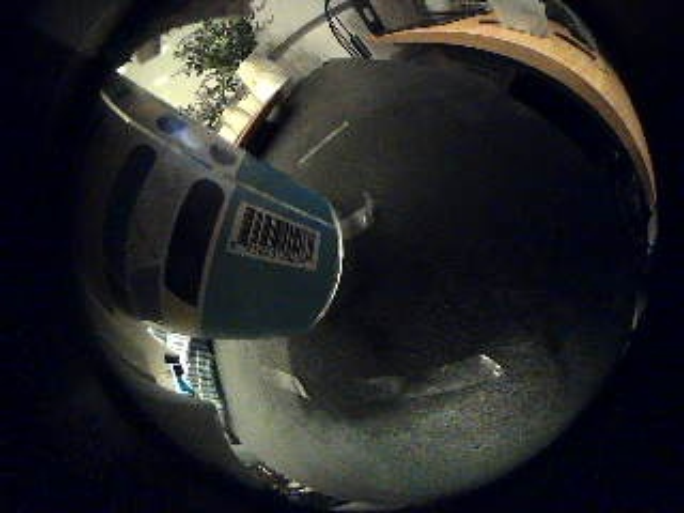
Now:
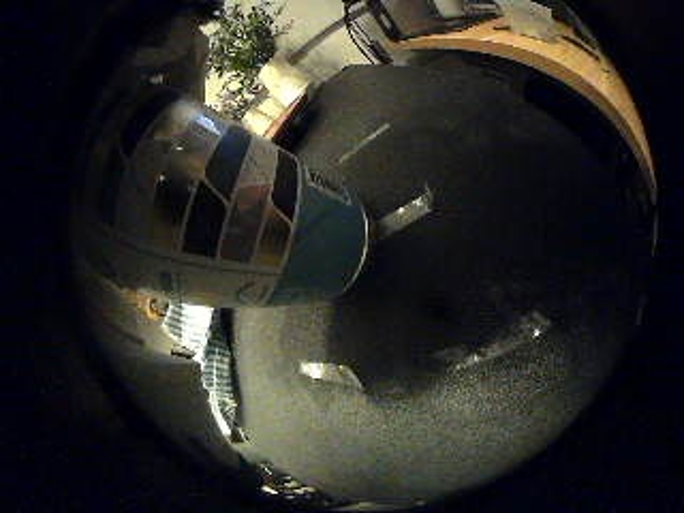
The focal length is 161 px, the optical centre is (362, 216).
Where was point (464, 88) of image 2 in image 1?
[442, 81]
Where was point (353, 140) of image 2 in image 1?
[320, 138]
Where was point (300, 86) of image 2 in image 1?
[278, 82]
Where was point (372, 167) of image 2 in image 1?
[334, 170]
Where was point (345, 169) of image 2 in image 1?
[304, 171]
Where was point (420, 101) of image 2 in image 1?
[391, 95]
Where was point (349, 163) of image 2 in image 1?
[309, 164]
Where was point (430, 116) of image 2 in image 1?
[401, 111]
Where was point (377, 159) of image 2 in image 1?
[339, 160]
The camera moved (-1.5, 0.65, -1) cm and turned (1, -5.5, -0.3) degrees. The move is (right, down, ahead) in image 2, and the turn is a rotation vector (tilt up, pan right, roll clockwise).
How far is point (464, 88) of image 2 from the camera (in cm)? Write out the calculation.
Match in image 1: (442, 81)
Lens distortion: too large to triangulate
Estimated depth ≈ 8.7 cm
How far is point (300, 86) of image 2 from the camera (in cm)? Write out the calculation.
Match in image 1: (278, 82)
Lens distortion: too large to triangulate
Estimated depth ≈ 32.4 cm
